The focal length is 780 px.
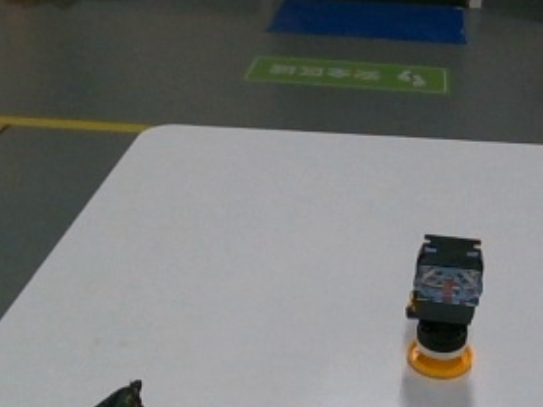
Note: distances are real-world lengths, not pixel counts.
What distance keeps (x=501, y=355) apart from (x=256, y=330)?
14.8 centimetres

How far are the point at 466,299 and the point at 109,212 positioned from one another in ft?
1.064

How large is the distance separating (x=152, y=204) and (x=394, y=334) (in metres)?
0.252

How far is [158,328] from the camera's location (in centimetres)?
48.3

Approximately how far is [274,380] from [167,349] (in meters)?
0.072

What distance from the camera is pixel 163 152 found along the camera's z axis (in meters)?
0.726

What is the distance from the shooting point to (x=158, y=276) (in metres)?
0.539

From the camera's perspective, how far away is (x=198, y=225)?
0.597m

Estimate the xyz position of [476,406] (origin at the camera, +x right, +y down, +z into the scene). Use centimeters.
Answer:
(10.9, 10.9, 39.9)

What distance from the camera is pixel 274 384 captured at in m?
0.427

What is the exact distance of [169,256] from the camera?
559 mm

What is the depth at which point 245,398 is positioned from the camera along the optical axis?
1.374 feet

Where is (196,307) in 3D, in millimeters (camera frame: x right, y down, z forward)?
(-46, 67, 502)

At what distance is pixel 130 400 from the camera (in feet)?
0.323

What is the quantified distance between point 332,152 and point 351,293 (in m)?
0.233

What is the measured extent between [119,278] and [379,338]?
0.610 ft

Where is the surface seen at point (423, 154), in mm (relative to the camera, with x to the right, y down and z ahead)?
(139, -45, 701)

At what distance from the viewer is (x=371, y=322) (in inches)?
18.65
